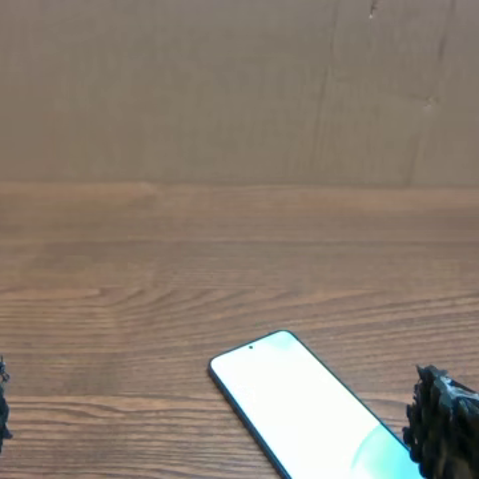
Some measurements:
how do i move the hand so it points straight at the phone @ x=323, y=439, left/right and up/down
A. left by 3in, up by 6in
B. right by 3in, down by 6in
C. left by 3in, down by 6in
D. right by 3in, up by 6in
B
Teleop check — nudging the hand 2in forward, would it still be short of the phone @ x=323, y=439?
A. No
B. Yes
B
